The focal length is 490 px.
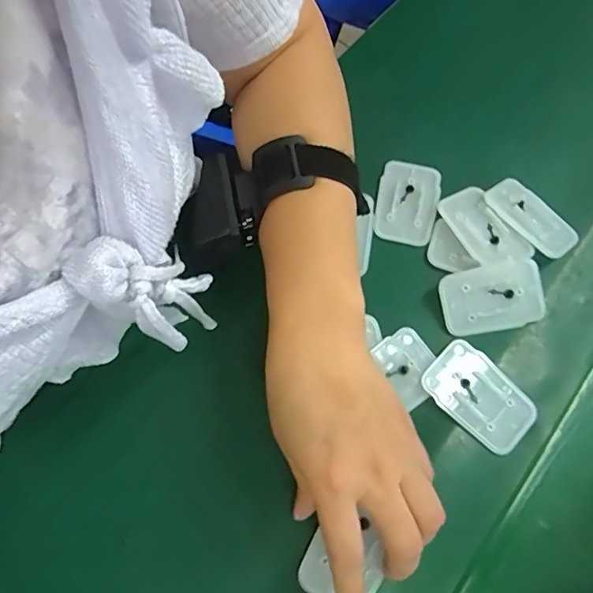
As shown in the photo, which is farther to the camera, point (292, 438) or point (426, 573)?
point (426, 573)

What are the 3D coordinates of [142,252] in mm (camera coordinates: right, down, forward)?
(-65, -19, 209)

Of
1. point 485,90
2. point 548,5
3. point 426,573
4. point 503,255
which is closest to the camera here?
point 426,573

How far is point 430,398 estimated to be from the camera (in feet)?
1.05

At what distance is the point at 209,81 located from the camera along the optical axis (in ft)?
0.72

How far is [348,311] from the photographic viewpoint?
0.26 m

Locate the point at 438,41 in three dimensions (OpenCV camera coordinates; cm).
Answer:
(33.3, -60.0, 116.1)

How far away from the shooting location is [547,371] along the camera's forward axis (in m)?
0.32

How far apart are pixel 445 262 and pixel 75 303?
251mm

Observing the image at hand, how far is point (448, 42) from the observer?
114.2 cm

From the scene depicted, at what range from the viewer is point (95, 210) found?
0.665ft

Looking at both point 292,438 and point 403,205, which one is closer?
point 292,438

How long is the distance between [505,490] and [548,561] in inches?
1.87

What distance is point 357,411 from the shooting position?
0.24 m

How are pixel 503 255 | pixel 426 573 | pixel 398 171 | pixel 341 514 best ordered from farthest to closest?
pixel 398 171 → pixel 503 255 → pixel 426 573 → pixel 341 514

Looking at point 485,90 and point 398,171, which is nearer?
point 398,171

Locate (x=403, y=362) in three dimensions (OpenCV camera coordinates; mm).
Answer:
(70, 43, 325)

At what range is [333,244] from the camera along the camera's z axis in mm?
263

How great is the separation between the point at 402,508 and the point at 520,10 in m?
1.02

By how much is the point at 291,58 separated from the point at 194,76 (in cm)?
9.2

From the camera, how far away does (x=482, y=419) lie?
1.020 ft

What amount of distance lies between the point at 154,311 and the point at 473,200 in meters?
0.26

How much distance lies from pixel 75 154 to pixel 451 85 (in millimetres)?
1207
